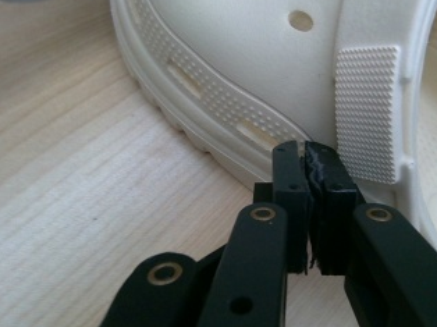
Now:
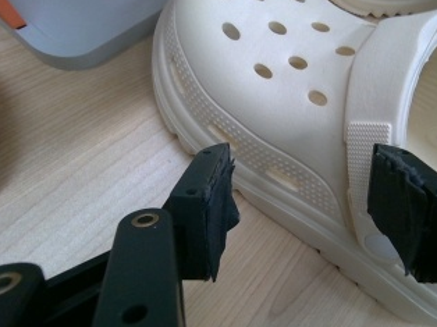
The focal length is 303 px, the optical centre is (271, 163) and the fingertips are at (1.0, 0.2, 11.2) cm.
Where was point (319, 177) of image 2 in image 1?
[301, 132]
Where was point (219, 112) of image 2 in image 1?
[176, 44]
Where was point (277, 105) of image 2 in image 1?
[247, 31]
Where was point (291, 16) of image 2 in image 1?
out of view
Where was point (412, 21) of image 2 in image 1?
out of view
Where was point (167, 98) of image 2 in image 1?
[124, 32]
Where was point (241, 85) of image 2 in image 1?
[201, 6]
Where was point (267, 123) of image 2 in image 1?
[234, 57]
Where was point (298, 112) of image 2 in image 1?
[274, 40]
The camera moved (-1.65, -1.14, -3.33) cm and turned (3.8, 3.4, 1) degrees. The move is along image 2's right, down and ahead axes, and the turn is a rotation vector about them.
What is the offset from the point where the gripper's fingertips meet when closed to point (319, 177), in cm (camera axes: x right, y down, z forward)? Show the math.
Match in image 1: (301, 132)
Lens distortion: small
Without the rotation = (301, 132) rotated by (-3.8, -3.4, -1) degrees = (282, 152)
Shift in x = 282 - 319 = -37 px
Pixels from centre = 282 - 271 = 11 px
Depth = (focal length * move right - pixels from centre * move ahead) / shift = (303 * (-1.65) - 11 * (-3.33)) / (-37) = (-499.95 - (-36.63)) / (-37) = -463.32 / (-37) = 12.5 cm
Right of the camera = (x - centre x) * depth / focal length = (319 - 271) * 12.5 / 303 = 2.0 cm
Down from the camera = (y - centre y) * depth / focal length = (177 - 163) * 12.5 / 303 = 0.6 cm
From the fingertips = (right, down, depth) - fingertips = (2.0, 0.6, 12.5) - (1.0, 0.2, 11.2) = (1.0, 0.4, 1.3) cm
Is that point where the fingertips would close? maybe
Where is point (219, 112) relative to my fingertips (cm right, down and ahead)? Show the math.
Match in image 1: (176, 44)
Lens distortion: small
Without the rotation = (176, 44) rotated by (-3.8, -3.4, -1) degrees = (156, 66)
Shift in x = 156 - 219 = -63 px
Pixels from centre = 156 - 271 = -115 px
Depth = (focal length * move right - pixels from centre * move ahead) / shift = (303 * (-1.65) - (-115) * (-3.33)) / (-63) = (-499.95 - 382.95) / (-63) = -882.9 / (-63) = 14.0 cm
Right of the camera = (x - centre x) * depth / focal length = (219 - 271) * 14.0 / 303 = -2.4 cm
Down from the camera = (y - centre y) * depth / focal length = (112 - 163) * 14.0 / 303 = -2.4 cm
From the fingertips = (right, down, depth) - fingertips = (-2.4, -2.4, 14.0) - (1.0, 0.2, 11.2) = (-3.4, -2.6, 2.8) cm
Is that point where the fingertips would close? no
